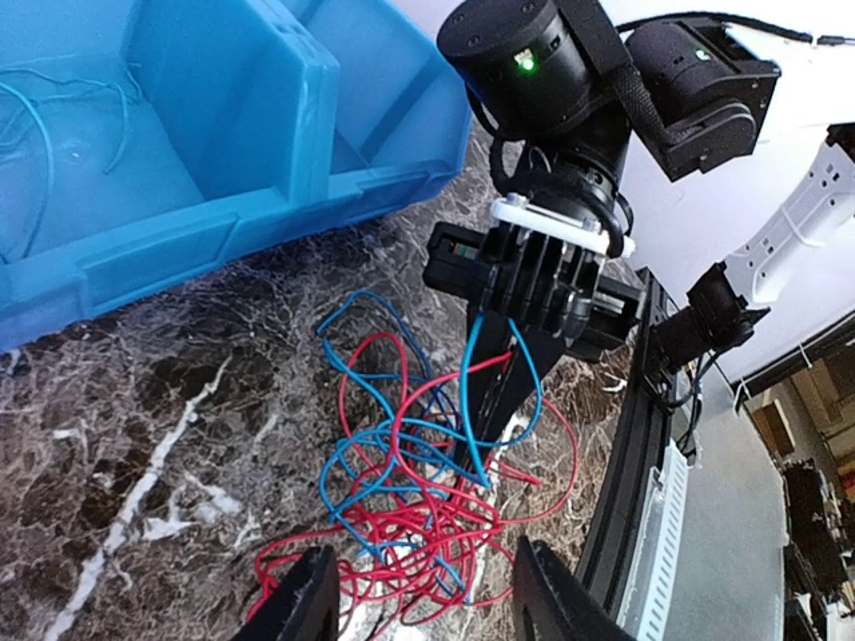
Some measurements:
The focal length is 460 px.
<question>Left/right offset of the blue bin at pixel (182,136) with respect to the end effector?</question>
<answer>The left-right offset of the blue bin at pixel (182,136) with respect to the end effector is 5.6 inches to the left.</answer>
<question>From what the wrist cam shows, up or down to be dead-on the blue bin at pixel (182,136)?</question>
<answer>For the fingers to point right at the blue bin at pixel (182,136), the wrist-cam view says move up.</answer>
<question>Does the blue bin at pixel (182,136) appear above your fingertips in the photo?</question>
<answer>Yes.</answer>
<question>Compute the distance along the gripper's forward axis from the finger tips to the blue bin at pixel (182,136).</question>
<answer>The approach depth from the fingertips to the blue bin at pixel (182,136) is about 7.7 inches.</answer>
